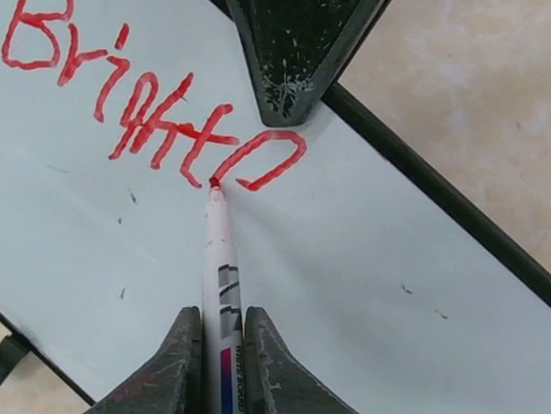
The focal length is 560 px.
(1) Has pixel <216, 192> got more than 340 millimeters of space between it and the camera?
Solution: no
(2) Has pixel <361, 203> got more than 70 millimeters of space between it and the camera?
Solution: yes
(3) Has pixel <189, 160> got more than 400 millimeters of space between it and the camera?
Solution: no
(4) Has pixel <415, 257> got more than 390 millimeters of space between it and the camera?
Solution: no
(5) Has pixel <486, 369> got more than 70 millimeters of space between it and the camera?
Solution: yes
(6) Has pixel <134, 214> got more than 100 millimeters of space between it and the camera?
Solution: yes
